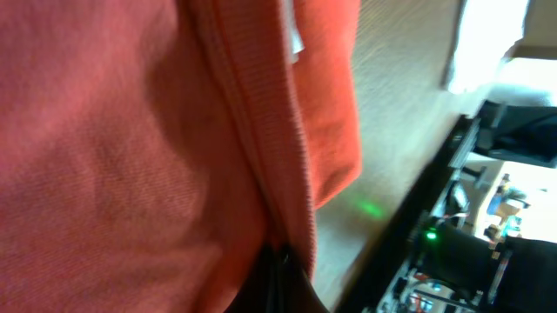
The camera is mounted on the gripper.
pixel <378, 196> z distance from camera (cm)	25.6
pixel <414, 111> z distance from camera (cm)	25.9
pixel <90, 228> z distance from camera (cm)	7.9
pixel <402, 220> z distance from camera (cm)	32.5
pixel <424, 174> z distance from camera (cm)	34.7
pixel <47, 249> z distance from camera (cm)	7.4
pixel <456, 14> distance from lens (cm)	26.3
measured distance pixel <378, 196> to pixel <414, 111> (cm)	8.6
